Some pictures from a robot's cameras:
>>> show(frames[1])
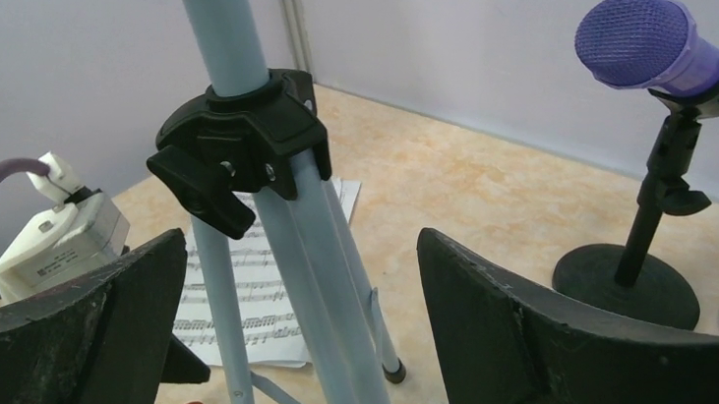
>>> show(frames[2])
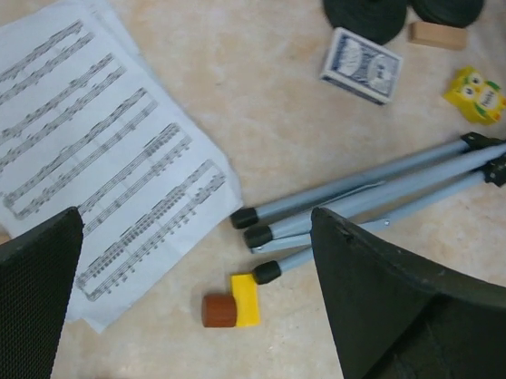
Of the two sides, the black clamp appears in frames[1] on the left.
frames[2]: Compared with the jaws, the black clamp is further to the right in the image.
